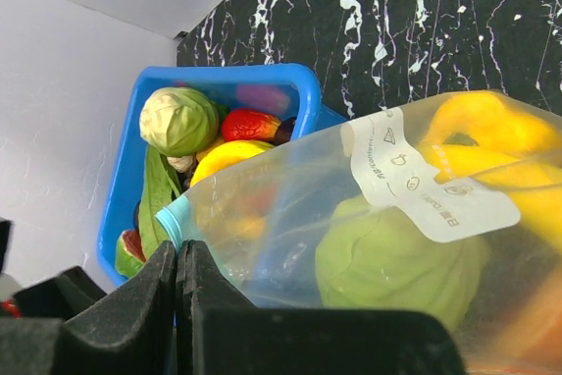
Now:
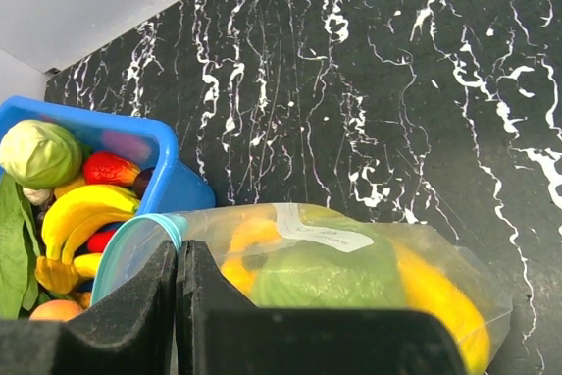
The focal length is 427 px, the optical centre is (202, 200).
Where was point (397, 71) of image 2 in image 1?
out of view
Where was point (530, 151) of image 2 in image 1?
out of view
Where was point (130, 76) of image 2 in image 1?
[258, 21]
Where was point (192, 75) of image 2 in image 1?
[328, 3]
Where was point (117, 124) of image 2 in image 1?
[250, 76]
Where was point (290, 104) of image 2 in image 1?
[461, 10]
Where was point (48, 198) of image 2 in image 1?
[192, 164]
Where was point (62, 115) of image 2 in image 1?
[194, 77]
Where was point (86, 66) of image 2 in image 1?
[212, 21]
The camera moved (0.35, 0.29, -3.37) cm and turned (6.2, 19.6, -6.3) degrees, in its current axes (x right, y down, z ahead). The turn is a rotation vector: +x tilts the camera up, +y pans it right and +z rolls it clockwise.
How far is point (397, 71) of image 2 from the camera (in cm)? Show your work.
Same point in image 1: out of view, so can't triangulate
Depth ≈ 40.6 cm
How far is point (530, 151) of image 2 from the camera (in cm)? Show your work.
Same point in image 1: out of view, so can't triangulate
Depth ≈ 32.3 cm
